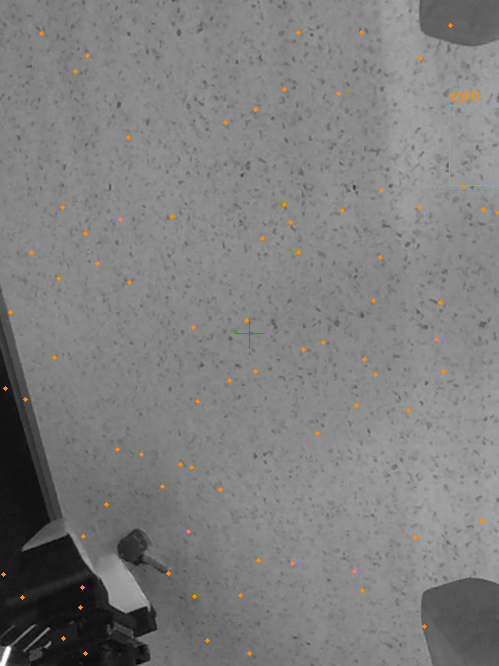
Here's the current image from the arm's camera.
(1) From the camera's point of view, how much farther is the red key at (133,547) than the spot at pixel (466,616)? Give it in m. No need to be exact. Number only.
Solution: 0.43
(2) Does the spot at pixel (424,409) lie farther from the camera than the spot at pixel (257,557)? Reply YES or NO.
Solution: NO
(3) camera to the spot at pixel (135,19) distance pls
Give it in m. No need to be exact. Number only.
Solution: 0.34
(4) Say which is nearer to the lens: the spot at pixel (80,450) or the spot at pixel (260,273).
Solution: spot at pixel (260,273)
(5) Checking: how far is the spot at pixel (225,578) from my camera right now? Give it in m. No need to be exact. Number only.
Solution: 0.47
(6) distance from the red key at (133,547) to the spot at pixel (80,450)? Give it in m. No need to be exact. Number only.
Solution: 0.10
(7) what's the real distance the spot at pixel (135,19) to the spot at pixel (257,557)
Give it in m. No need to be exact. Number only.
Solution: 0.40
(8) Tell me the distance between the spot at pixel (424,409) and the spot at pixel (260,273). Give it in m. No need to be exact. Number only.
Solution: 0.13
